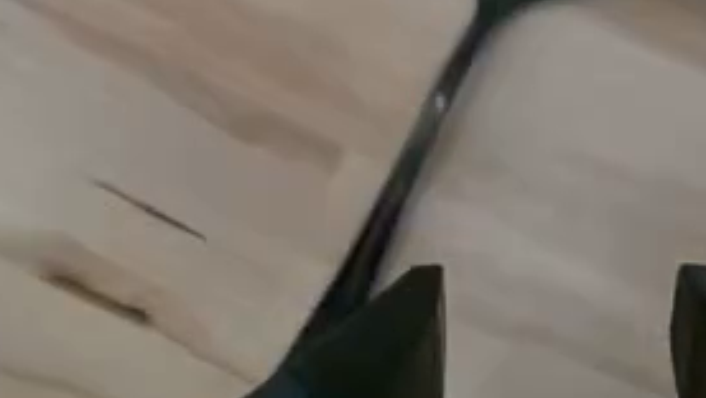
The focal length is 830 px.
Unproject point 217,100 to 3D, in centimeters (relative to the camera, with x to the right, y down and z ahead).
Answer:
(-2.9, -2.2, 18.7)

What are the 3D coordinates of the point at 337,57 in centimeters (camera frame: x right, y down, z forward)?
(-0.3, -3.1, 18.0)

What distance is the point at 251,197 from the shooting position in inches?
7.06

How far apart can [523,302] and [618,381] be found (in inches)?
0.90

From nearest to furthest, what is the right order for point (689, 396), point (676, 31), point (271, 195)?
point (689, 396), point (676, 31), point (271, 195)

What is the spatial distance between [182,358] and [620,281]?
9.0cm

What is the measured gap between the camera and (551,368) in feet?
0.501

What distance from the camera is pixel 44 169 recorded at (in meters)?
0.196

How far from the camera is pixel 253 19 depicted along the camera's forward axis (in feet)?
0.618

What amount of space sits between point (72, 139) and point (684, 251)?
0.443ft

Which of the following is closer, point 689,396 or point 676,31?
point 689,396

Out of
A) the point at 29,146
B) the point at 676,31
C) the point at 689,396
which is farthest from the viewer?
the point at 29,146

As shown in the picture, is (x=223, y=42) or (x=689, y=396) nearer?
(x=689, y=396)

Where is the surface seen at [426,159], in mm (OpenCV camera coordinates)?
(16, -8, 169)

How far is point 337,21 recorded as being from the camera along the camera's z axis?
182 millimetres

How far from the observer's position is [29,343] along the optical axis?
18.8cm

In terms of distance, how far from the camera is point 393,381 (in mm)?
74

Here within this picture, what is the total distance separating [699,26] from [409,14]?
6.1cm

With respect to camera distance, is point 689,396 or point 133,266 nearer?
point 689,396

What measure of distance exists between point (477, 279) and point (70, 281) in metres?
0.089

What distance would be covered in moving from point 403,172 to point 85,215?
7.2cm

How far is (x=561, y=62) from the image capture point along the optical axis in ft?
0.539

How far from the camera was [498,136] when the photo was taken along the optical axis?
0.165 m
